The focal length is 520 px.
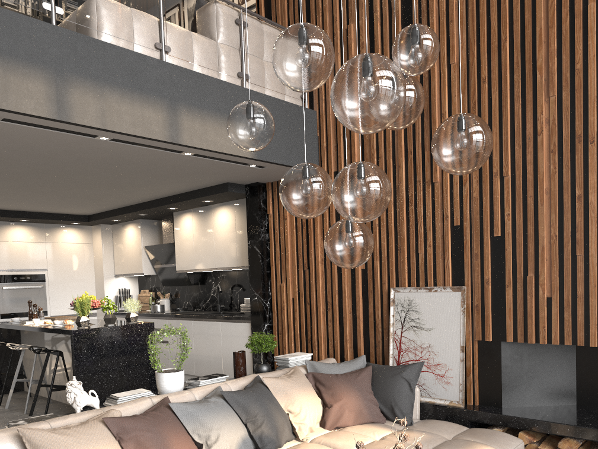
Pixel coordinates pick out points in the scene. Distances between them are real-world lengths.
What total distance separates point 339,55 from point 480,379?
331 cm

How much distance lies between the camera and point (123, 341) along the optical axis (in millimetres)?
5293

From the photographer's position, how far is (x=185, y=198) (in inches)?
249

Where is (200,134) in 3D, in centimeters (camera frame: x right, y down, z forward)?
(-79, -71, 436)

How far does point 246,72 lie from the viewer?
16.3 ft

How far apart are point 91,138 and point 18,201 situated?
324 centimetres

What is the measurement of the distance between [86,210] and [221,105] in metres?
3.90

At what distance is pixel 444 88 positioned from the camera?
4.53 metres

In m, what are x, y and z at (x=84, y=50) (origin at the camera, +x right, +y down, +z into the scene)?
(-1.44, -1.14, 3.71)

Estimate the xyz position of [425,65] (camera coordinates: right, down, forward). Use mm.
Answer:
(441, -545, 1923)

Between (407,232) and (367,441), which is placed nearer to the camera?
(367,441)

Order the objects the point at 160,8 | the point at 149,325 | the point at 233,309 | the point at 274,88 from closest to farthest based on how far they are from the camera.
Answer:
the point at 160,8
the point at 274,88
the point at 149,325
the point at 233,309

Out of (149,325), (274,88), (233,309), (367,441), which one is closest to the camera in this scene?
(367,441)

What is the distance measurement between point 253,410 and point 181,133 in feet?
7.23

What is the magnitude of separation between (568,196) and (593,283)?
25.7 inches

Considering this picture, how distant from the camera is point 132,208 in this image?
7147 millimetres

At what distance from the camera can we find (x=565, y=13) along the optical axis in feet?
13.0

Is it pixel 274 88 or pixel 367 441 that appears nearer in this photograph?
pixel 367 441

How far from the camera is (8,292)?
24.4ft

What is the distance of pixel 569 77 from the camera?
3902mm

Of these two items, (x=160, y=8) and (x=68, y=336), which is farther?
(x=68, y=336)

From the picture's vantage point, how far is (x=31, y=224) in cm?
782

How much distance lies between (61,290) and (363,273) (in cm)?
528
